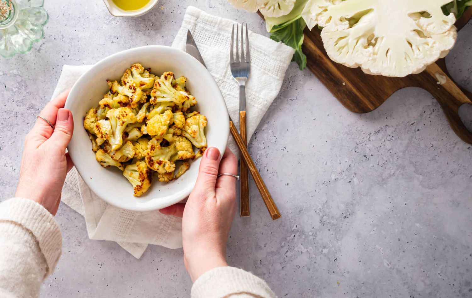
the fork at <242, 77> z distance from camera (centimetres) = 51.7
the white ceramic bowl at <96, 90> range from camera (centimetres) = 45.2
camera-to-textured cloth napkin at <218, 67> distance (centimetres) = 51.9
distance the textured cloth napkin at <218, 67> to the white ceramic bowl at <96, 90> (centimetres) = 13.8
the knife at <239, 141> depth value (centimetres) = 50.8
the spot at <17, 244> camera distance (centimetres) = 41.4
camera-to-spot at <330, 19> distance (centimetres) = 46.2
